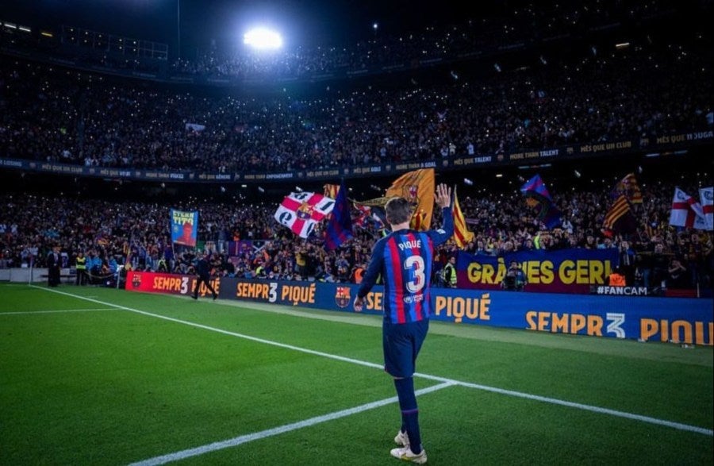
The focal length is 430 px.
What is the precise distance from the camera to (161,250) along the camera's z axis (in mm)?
30359

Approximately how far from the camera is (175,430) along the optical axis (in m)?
4.20

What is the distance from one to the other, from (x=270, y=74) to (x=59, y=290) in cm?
2856

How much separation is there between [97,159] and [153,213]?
20.8ft

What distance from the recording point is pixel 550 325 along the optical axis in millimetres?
11031

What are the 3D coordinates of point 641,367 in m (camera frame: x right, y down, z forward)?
(4.65, 2.21, 7.05)

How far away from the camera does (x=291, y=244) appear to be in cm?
2503

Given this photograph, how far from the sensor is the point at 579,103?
97.0 ft

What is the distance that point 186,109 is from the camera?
4519 centimetres

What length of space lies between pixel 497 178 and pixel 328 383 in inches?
1134

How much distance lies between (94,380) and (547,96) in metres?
33.9

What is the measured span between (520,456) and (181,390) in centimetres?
409

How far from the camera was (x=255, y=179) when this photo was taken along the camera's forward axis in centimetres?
3747

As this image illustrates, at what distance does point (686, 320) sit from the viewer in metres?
9.16

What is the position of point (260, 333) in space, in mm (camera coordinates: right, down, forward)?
(-2256, 2358, 10086)

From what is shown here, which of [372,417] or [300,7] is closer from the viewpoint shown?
[372,417]

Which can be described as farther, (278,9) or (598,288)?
(278,9)

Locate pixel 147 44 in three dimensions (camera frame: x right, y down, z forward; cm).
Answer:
(-2203, -1981, 4541)

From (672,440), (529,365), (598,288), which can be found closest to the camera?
(672,440)

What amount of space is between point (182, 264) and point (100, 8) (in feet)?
96.9

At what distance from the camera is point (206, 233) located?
116 ft

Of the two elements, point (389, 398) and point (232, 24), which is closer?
point (389, 398)

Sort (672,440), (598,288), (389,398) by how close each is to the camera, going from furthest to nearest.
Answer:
1. (598,288)
2. (389,398)
3. (672,440)
